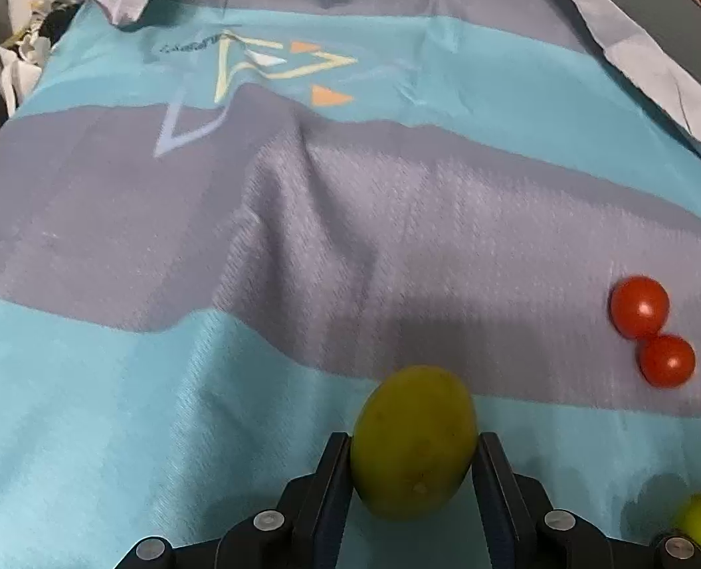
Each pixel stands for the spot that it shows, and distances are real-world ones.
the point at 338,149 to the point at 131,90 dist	213 millimeters
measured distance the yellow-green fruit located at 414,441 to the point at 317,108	227 millimeters
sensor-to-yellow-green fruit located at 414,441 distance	95 millimeters
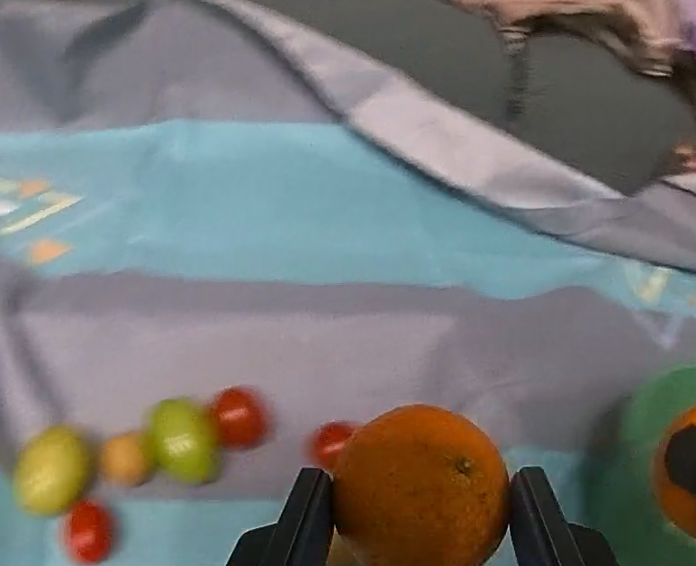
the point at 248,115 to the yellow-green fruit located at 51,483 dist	421 millimeters
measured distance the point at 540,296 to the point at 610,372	83 millimeters
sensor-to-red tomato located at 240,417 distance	266 millimeters
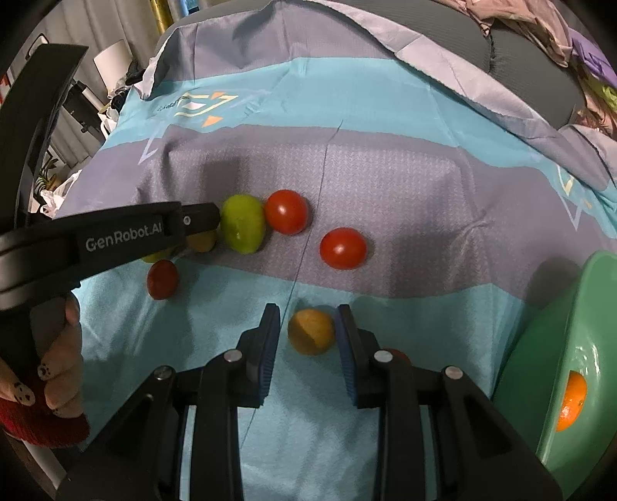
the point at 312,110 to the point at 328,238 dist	194 millimeters
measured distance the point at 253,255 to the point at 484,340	158 millimeters
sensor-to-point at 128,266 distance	158 millimeters
